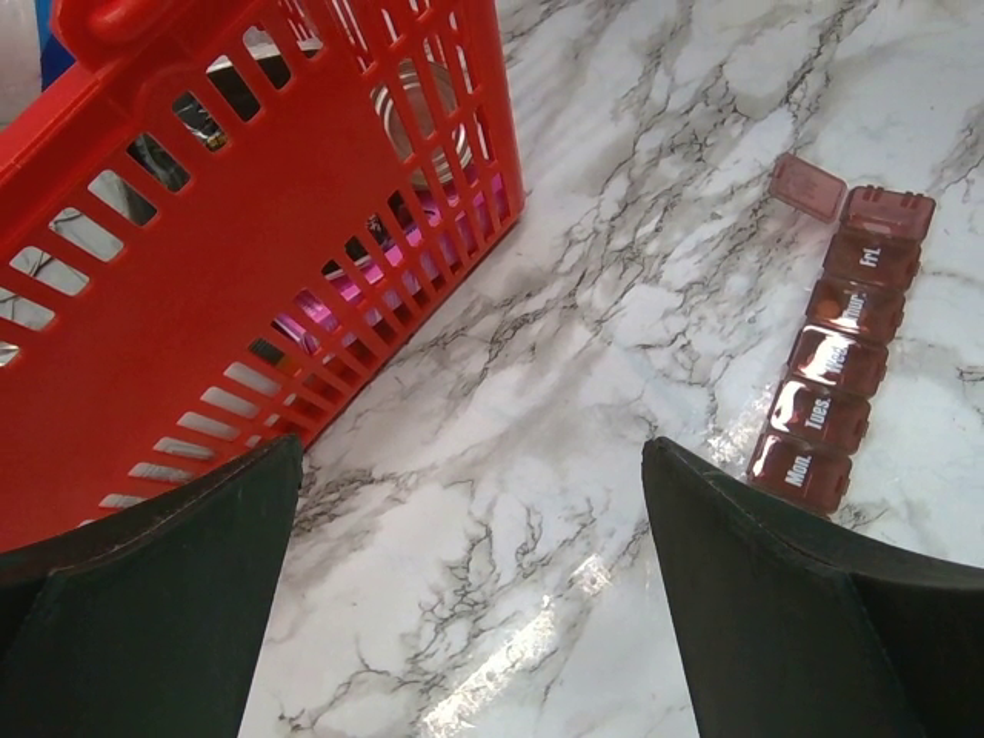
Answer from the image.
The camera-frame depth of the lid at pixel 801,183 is 308 millimetres.
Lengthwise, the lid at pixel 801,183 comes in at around 40 millimetres.
